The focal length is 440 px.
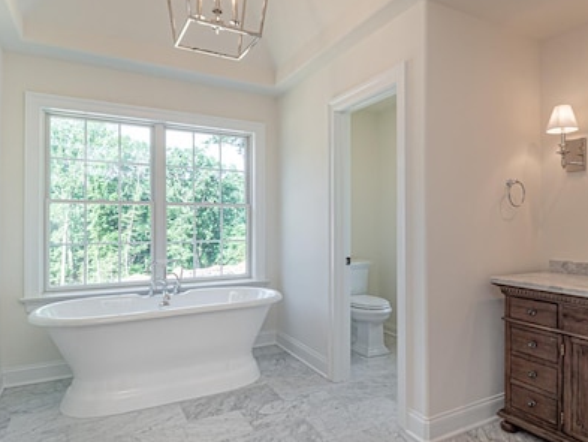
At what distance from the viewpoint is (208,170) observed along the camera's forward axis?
423 cm

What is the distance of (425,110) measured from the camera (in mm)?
2387

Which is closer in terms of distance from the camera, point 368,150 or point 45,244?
point 45,244

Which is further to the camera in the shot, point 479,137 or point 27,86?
point 27,86

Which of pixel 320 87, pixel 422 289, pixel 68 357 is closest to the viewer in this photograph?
pixel 422 289

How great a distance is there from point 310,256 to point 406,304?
4.35ft

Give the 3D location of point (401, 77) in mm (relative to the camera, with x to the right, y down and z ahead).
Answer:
(651, -853, 2547)

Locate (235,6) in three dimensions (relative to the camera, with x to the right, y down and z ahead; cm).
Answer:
(-24, -92, 194)

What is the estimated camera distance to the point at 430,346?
2.40 meters

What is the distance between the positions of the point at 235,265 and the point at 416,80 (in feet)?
8.43

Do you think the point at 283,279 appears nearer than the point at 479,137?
No

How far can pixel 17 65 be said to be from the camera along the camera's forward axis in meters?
3.56

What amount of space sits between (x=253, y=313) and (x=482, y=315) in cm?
167

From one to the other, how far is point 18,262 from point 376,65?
3010 millimetres

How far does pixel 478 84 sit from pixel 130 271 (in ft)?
10.2

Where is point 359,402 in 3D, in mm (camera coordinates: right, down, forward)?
(466, 1246, 2958)

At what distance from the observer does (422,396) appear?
7.92 ft

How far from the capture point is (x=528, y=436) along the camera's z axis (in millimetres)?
2344

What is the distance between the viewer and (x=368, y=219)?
4.84 metres

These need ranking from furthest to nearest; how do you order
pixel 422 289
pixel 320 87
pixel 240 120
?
pixel 240 120
pixel 320 87
pixel 422 289

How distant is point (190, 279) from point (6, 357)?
141cm

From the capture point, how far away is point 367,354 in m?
3.92

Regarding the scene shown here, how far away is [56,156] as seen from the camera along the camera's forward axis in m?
3.76
